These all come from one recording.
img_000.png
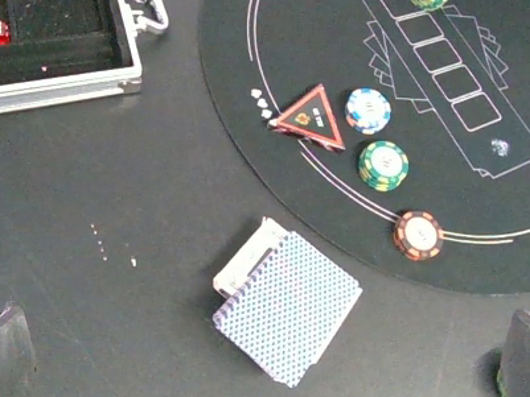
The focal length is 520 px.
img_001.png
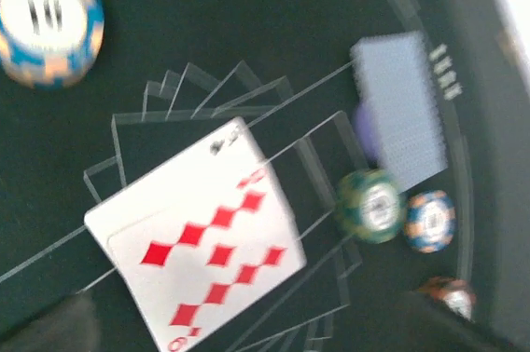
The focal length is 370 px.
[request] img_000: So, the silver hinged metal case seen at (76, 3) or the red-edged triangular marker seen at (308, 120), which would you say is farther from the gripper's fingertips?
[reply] the silver hinged metal case
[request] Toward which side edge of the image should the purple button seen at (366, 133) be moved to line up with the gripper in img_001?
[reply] left
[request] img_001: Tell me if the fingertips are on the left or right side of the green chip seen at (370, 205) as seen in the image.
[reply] left
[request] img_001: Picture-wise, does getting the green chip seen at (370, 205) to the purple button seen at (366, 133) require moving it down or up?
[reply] up
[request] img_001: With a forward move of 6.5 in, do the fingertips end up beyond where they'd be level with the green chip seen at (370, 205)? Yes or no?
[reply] yes
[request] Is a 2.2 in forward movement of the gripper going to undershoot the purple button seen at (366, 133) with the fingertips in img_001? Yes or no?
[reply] yes
